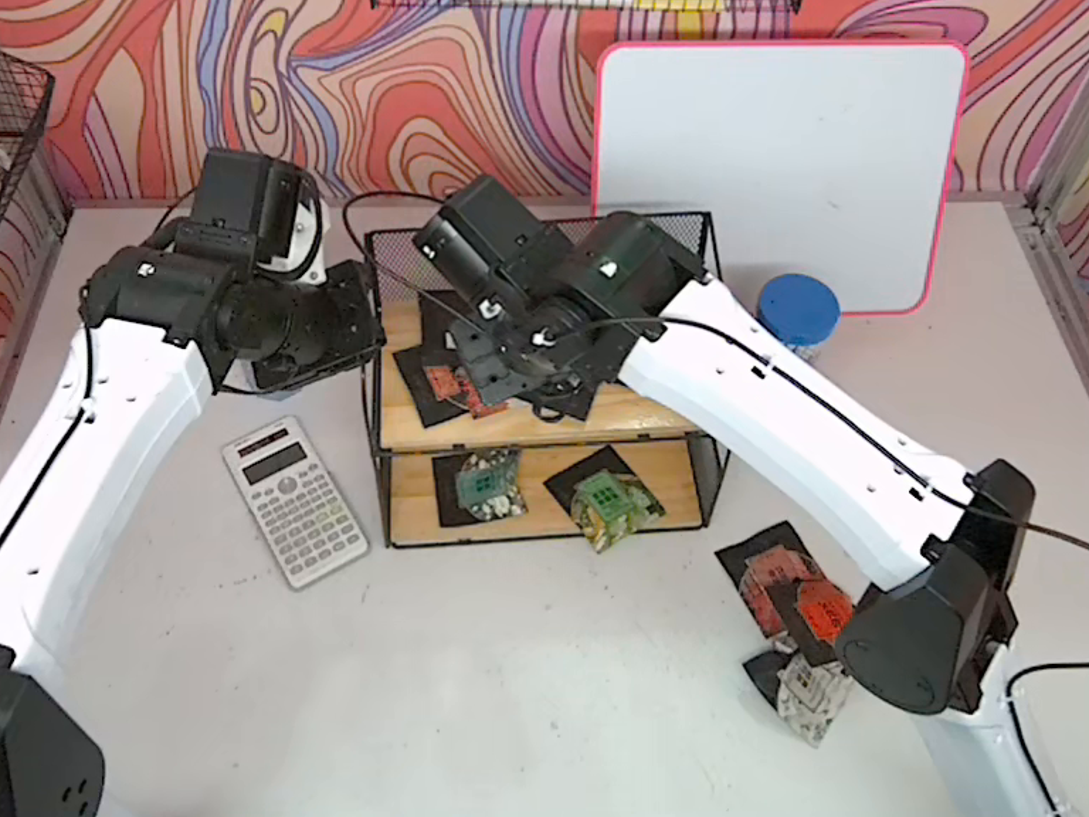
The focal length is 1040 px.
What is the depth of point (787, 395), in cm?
53.2
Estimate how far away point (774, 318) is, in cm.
86.7
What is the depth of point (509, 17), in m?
1.091
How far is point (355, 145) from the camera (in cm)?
120.1
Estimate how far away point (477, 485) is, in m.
0.968
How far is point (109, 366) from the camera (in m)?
0.520
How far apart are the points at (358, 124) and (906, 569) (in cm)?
83.6
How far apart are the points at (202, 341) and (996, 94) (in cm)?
97.1
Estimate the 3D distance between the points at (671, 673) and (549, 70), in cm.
62.6
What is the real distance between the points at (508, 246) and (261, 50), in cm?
61.0
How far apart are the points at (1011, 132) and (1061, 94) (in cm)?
6.6
